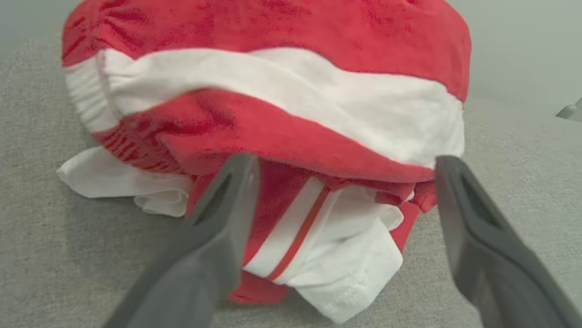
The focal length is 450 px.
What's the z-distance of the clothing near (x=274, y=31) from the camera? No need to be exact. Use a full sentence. The z-distance from the camera to the clothing near (x=274, y=31) is 5 inches.
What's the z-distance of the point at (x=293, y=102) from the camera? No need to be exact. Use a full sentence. The z-distance from the camera to the point at (x=293, y=102) is 5 inches.
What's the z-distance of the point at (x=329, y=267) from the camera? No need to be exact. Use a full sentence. The z-distance from the camera to the point at (x=329, y=267) is 7 inches.
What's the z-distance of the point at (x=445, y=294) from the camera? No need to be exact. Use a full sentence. The z-distance from the camera to the point at (x=445, y=294) is 10 inches.
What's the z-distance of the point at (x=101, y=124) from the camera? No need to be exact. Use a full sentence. The z-distance from the camera to the point at (x=101, y=124) is 5 inches.
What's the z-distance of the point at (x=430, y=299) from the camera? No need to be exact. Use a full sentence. The z-distance from the camera to the point at (x=430, y=299) is 10 inches.
